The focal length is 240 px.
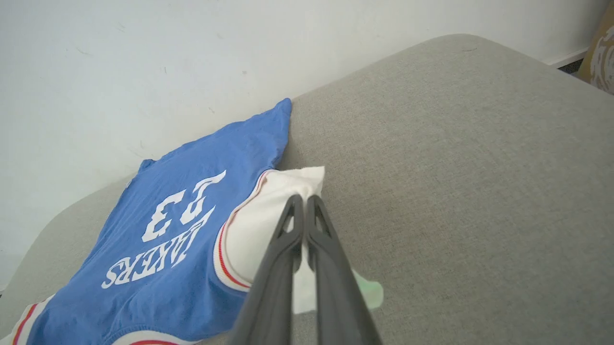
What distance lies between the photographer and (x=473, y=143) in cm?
25.0

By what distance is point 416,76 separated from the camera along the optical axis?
14.46 inches

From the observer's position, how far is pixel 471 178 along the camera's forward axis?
0.228m

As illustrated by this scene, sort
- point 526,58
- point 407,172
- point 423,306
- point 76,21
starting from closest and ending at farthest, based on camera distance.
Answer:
point 423,306, point 407,172, point 526,58, point 76,21

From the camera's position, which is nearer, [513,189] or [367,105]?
[513,189]

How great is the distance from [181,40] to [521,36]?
2.743ft

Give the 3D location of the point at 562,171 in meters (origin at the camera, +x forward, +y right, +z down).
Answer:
(0.204, 0.234, 0.000)

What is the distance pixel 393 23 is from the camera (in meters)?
0.528

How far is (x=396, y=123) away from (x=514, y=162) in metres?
0.132

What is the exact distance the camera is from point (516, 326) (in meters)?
0.161

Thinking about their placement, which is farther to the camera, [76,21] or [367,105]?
[76,21]

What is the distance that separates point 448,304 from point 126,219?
45.2cm

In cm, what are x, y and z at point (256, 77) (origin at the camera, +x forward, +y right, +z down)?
(56.6, -11.7, -22.6)

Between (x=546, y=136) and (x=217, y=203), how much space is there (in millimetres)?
366

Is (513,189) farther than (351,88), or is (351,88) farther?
(351,88)

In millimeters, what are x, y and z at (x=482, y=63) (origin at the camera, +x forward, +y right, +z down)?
(339, 262, -161)

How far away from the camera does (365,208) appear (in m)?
0.245

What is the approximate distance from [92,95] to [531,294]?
0.802m

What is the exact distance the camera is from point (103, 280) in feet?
0.971

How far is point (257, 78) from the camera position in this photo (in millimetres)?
568

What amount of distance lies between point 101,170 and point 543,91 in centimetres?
98.3

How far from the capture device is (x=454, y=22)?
545 millimetres

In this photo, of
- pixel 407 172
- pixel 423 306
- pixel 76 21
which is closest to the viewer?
pixel 423 306
